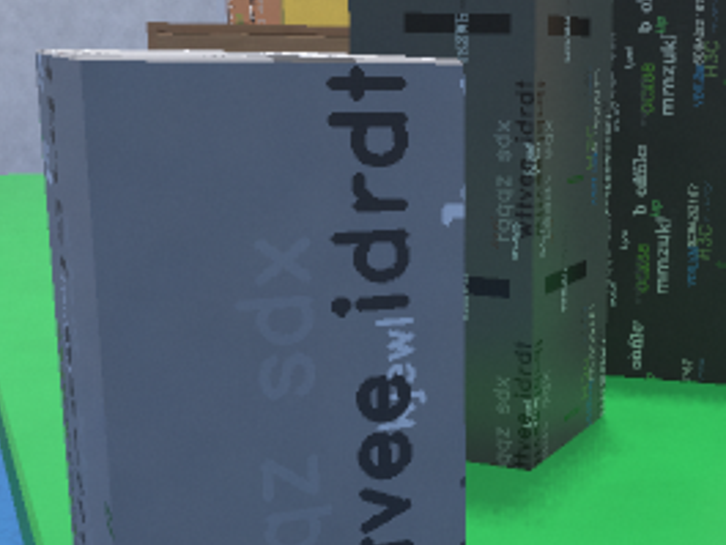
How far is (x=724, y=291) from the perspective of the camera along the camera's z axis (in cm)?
53.5

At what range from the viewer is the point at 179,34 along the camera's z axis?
1.862 meters

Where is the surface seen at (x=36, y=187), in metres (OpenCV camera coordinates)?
(-0.325, -0.085, 1.342)

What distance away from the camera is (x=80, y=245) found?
0.229 metres

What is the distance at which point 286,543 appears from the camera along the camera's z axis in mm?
228

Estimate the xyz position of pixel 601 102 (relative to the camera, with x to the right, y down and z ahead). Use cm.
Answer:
(9.2, -6.6, 47.0)

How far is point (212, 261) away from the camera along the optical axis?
0.706 feet

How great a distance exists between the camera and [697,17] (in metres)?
0.520

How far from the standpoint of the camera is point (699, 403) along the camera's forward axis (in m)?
0.515

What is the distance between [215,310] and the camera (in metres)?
0.217

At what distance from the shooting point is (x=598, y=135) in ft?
1.542
